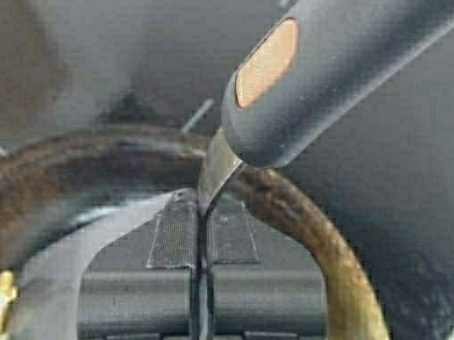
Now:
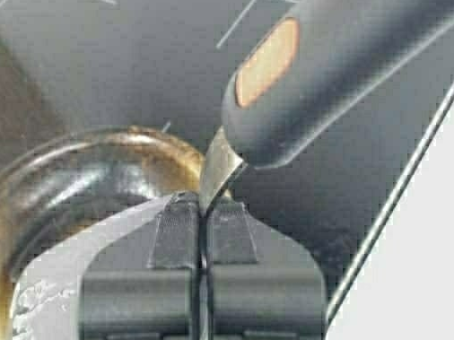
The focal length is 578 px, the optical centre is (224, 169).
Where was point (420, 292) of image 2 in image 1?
out of view
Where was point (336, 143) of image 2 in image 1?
[441, 163]
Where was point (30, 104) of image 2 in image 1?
[30, 55]
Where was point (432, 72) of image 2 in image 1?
out of view
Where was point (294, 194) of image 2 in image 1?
[381, 228]
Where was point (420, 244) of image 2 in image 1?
out of view
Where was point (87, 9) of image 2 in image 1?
out of view
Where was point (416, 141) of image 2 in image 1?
out of view
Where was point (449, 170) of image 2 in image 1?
out of view
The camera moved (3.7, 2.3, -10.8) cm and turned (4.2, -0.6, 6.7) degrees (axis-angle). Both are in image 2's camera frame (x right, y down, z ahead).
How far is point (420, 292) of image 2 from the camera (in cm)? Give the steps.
In image 1: out of view, so can't triangulate
Estimated depth ≈ 33.5 cm
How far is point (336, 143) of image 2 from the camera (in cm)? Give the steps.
In image 1: (441, 163)
Lens distortion: small
With the camera's turn undone = (441, 163) rotated by (-4.2, 0.6, -6.7) degrees = (448, 180)
Parallax in x = 448 - 336 = 112 px
Pixels from centre = 448 - 224 = 224 px
Depth = (focal length × move right - pixels from centre × move ahead) / parallax = (578 × 3.7 - 224 × (-10.8)) / 112 = (2138.6 - (-2419.2)) / 112 = 4557.8 / 112 = 40.7 cm
